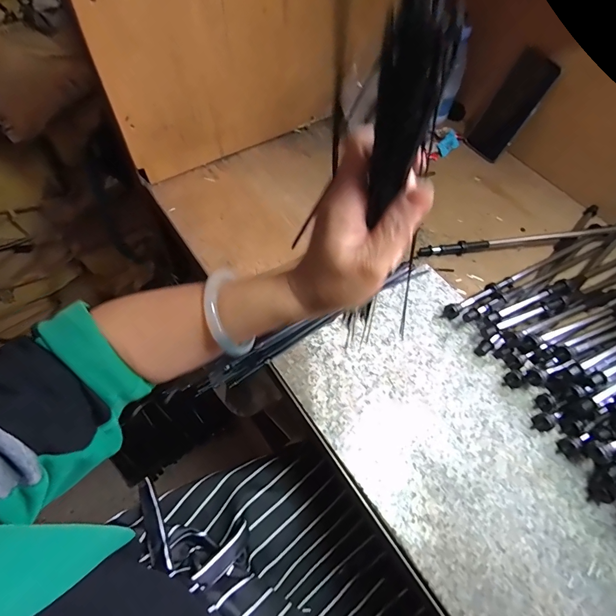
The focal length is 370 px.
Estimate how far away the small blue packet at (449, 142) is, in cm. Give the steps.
Edge pixels: (436, 152), (457, 136)
Actual span across the view: about 4.8 cm
Apparent span = sqrt((457 - 436)^2 + (152 - 136)^2) = 26 px
Depth = focal length * actual span / apparent span = 370 * 4.8 / 26 = 68.3 cm
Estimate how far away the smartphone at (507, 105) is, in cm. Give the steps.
Edge pixels: (546, 56), (476, 153)
Actual span across the view: about 19.8 cm
Apparent span = sqrt((546 - 476)^2 + (153 - 56)^2) = 120 px
Depth = focal length * actual span / apparent span = 370 * 19.8 / 120 = 61.0 cm
